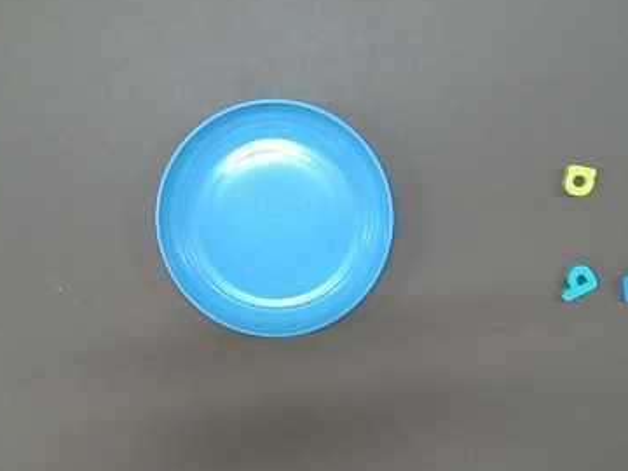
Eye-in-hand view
In this picture, how far from the camera is pixel column 306, row 206?
(A) 30.6 centimetres
(B) 16.0 centimetres
(C) 58.3 centimetres
Answer: C
Next, the distance between pixel column 599, row 410 and pixel column 306, row 206.
(A) 15.5 centimetres
(B) 32.8 centimetres
Answer: B
What's the as-the-crow-flies distance from pixel column 391, row 0 to pixel column 253, row 156?
(A) 8.6 centimetres
(B) 16.9 centimetres
(C) 12.1 centimetres
Answer: B
How far is it from pixel column 515, row 341 over to pixel column 236, row 117?
(A) 323.6 centimetres
(B) 148.6 centimetres
(C) 68.2 centimetres
(D) 31.3 centimetres
Answer: D
I'd like the distance from the camera to pixel column 222, row 20.
(A) 30.4 centimetres
(B) 57.5 centimetres
Answer: B
What distance is pixel column 391, row 0 from the camera at?
(A) 21.4 centimetres
(B) 57.7 centimetres
(C) 13.0 centimetres
(D) 35.1 centimetres
Answer: B
